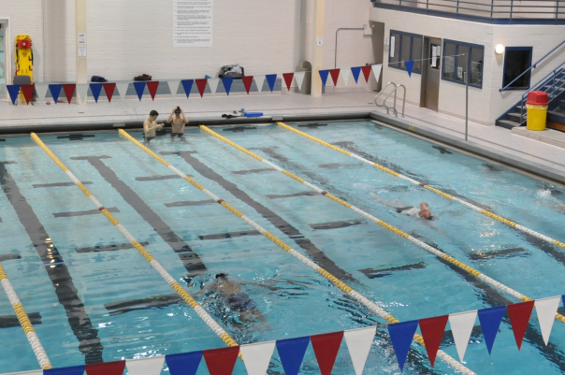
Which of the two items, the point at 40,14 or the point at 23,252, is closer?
the point at 23,252

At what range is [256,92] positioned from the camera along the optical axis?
81.1 feet

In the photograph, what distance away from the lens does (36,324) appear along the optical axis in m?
10.0

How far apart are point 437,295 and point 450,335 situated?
2.70ft

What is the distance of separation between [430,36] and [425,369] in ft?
48.9

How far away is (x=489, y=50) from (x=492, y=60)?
0.74 feet

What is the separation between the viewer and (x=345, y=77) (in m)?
25.2

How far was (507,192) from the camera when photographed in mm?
15612

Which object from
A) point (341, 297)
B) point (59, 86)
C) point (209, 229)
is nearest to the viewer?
point (341, 297)

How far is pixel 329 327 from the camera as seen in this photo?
9.91m

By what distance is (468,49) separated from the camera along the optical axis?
21.2 m

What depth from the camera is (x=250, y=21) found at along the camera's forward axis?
79.5ft

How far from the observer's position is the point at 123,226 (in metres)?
13.5

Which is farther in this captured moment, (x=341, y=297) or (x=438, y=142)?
(x=438, y=142)

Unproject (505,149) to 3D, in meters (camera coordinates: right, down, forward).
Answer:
(4.54, -0.78, 18.15)

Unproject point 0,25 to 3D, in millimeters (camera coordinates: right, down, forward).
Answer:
(-6583, -3805, 21870)

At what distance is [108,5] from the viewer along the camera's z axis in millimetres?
22646

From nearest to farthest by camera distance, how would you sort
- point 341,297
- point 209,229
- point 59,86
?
point 341,297
point 209,229
point 59,86

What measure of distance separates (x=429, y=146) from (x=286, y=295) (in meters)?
9.30

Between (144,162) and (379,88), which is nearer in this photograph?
(144,162)

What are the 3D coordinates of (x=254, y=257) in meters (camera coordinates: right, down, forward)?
(-0.36, 0.93, 12.20)

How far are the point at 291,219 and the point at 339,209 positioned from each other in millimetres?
930

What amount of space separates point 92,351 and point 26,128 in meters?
10.9
